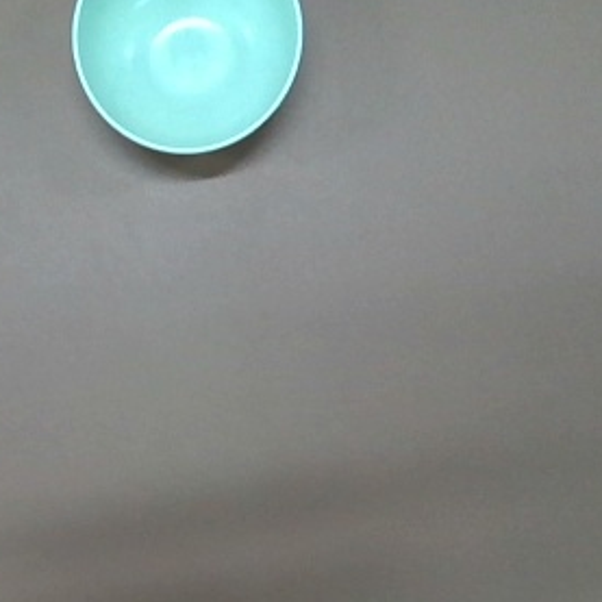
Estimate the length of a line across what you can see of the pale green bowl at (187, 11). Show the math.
Physical span ~ 13.4 cm
Opposite edges: (72, 34), (301, 34)
Apparent span = 301 - 72 = 229 px
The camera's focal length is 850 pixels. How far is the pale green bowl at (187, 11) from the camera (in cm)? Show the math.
Depth = focal length * physical span / apparent span = 850 * 13.4 / 229 = 49.7 cm
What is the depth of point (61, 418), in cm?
56.5
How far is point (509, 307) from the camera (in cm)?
55.0
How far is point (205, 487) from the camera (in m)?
0.568
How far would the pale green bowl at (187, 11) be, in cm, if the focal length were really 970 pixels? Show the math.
Depth = focal length * physical span / apparent span = 970 * 13.4 / 229 = 56.8 cm
